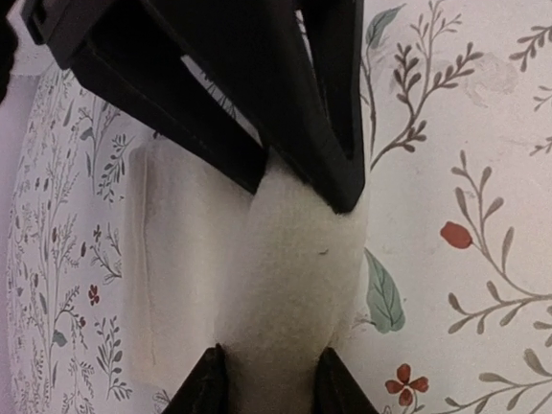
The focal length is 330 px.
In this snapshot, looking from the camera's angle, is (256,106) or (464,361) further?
(464,361)

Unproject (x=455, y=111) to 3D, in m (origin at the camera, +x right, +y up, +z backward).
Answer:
(0.064, 0.034, -0.102)

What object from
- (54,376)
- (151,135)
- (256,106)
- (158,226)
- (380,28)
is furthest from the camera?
(54,376)

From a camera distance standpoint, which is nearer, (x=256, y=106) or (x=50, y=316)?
(x=256, y=106)

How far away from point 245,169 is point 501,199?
0.083 metres

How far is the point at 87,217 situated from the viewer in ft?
0.746

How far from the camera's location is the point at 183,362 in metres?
0.149

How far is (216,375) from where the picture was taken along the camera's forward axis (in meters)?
0.078

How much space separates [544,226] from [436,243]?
0.038 metres

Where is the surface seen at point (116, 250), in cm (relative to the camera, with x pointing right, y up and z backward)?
(-10.5, -2.9, -19.7)

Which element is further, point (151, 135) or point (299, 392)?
point (151, 135)

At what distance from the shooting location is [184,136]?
83 millimetres

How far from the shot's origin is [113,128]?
0.741ft

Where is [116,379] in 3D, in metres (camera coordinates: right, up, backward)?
(-0.106, -0.117, -0.182)

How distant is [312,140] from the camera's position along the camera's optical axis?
0.069 m

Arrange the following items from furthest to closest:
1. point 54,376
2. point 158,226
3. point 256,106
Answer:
point 54,376
point 158,226
point 256,106

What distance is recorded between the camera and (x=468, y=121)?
99 mm

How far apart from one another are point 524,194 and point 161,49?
117 millimetres

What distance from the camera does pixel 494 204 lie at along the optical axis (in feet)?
0.299

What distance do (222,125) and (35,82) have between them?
1.873 ft

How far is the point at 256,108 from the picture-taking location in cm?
6.2

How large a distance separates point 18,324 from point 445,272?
1.541ft

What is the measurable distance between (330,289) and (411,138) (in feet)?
0.205
